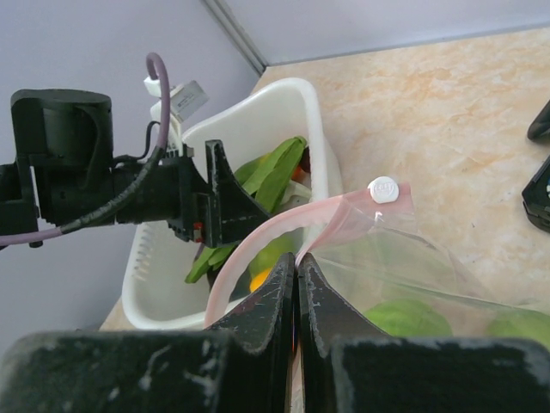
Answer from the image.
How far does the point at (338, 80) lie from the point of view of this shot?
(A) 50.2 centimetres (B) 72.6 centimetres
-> B
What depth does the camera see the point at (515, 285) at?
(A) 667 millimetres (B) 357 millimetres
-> B
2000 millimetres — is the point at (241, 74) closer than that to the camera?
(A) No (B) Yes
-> B
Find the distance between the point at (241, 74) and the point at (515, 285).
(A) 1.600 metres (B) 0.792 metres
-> B
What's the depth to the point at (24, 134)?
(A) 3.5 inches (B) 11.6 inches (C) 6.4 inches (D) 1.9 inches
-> B
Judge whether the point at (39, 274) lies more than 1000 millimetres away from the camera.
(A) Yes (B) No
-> B
